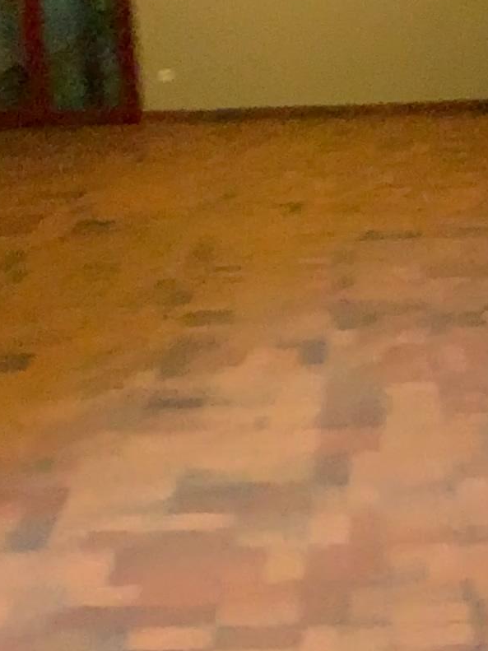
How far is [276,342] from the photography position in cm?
498

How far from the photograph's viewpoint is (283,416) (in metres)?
4.24

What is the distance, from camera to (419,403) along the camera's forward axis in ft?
14.1

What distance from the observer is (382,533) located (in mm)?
3385

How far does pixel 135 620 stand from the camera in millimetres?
3048
